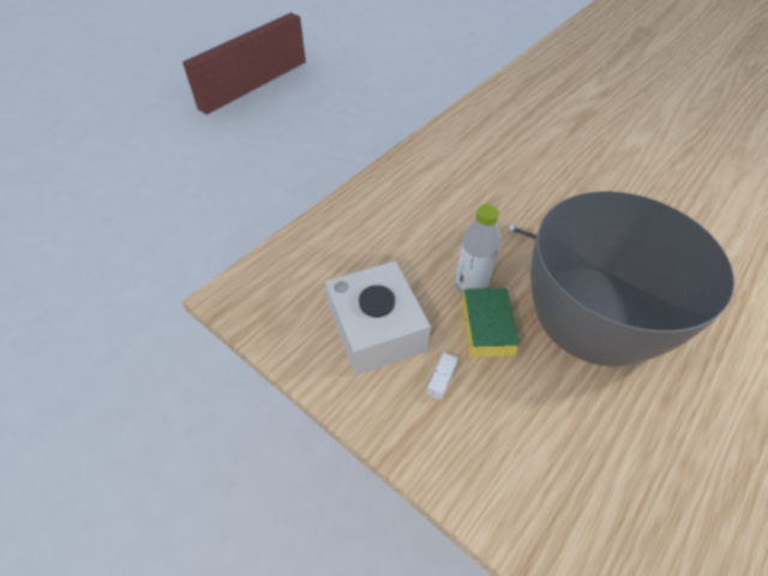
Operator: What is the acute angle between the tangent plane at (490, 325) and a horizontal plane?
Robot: 0°.
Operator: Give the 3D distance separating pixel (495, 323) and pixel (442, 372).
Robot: 11.1 centimetres.
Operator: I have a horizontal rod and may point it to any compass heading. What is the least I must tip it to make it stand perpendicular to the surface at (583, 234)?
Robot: 15°.
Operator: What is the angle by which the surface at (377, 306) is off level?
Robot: 0°.
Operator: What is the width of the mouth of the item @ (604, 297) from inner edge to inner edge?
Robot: 24.9 centimetres.
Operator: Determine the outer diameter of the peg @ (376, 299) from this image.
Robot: 5.3 centimetres.
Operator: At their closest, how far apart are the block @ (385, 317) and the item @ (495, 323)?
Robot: 6.2 centimetres.
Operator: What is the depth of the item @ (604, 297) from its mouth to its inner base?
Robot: 14.1 centimetres.
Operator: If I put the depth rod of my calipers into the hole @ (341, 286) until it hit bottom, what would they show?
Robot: 1.2 centimetres.
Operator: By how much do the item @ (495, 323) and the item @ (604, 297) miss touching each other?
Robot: 3.3 centimetres.
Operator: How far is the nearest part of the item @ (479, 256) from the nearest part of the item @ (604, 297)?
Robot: 4.6 centimetres.
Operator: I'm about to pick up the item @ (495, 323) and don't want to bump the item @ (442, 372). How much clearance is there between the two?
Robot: 2.7 centimetres.
